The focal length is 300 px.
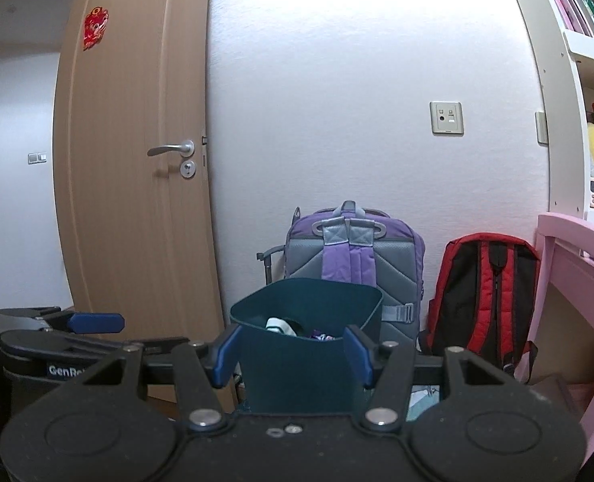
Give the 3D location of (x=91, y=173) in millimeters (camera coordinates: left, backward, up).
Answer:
(748, -880, 259)

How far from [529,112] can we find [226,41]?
3.002 ft

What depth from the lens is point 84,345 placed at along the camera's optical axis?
0.121m

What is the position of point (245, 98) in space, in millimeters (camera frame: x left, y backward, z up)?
(156, -828, 437)

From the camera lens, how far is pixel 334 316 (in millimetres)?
567

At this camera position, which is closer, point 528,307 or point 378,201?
point 528,307

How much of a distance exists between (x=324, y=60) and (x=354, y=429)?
0.859 metres

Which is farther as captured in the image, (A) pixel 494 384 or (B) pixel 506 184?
(B) pixel 506 184

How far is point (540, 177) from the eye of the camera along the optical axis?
54.4 centimetres

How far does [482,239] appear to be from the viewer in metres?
0.591

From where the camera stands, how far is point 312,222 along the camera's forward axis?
2.011 feet

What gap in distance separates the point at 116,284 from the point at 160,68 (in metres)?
0.783

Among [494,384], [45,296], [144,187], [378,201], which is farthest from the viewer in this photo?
[45,296]

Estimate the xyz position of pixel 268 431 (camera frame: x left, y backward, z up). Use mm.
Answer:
(6, -51, -38)

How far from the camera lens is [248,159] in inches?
34.14

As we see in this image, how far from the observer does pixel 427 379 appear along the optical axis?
80 millimetres

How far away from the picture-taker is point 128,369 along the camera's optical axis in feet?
0.228

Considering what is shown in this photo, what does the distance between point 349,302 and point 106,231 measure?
88.4 centimetres

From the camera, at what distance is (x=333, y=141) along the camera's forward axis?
2.489 feet

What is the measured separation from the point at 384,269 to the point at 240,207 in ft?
1.681

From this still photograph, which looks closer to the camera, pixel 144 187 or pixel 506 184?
pixel 506 184

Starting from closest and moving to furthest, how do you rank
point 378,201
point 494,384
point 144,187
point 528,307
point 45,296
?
point 494,384
point 528,307
point 378,201
point 144,187
point 45,296
